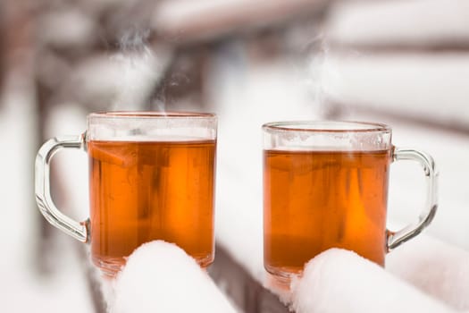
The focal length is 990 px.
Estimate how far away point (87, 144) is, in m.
0.61
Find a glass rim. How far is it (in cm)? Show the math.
Position in the image: (327, 126)
Opposite edges: (262, 126), (390, 128)
Size in pixels = sqrt((390 - 262)^2 + (128 - 126)^2) = 128 px
Physical size: about 8.0 cm
Depth = focal length * physical size / size in pixels = 990 * 8.0 / 128 = 61.9 cm
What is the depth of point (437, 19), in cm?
76.7
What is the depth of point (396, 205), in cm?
79.4
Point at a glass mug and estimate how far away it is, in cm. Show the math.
Position in the image: (139, 183)
Opposite edges: (37, 201), (214, 171)
Size in pixels = sqrt((214 - 37)^2 + (201 - 171)^2) = 180 px
Physical size: about 10.7 cm
Depth = focal length * physical size / size in pixels = 990 * 10.7 / 180 = 58.9 cm
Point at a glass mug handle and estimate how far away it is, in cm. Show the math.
Position in the image: (46, 186)
Opposite edges: (51, 139), (62, 231)
Size in pixels = sqrt((62 - 51)^2 + (231 - 139)^2) = 93 px
Physical size: about 5.8 cm
Depth = focal length * physical size / size in pixels = 990 * 5.8 / 93 = 61.7 cm
